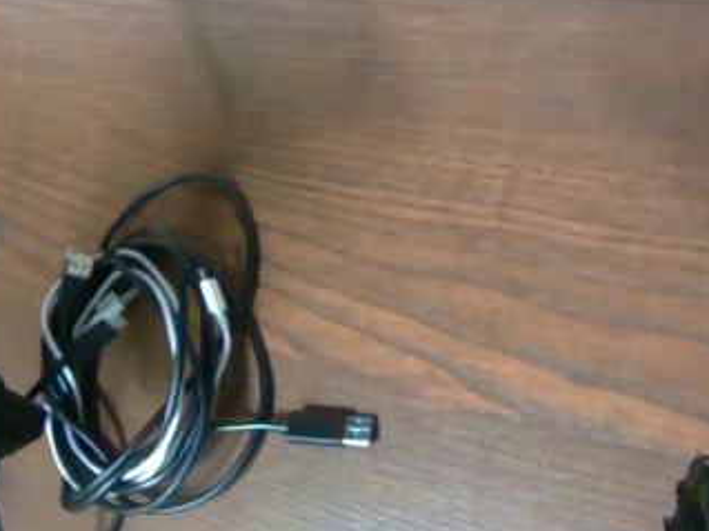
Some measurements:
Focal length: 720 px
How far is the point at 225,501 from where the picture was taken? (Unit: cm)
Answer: Around 34.0 centimeters.
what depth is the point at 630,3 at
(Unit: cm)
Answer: Roughly 33.4 centimeters from the viewpoint.
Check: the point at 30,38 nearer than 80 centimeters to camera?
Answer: yes
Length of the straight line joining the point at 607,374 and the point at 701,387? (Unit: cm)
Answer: It comes to 3.3 centimeters.
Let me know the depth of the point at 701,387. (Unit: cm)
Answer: Close to 27.8 centimeters.
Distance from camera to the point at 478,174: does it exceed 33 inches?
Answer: no
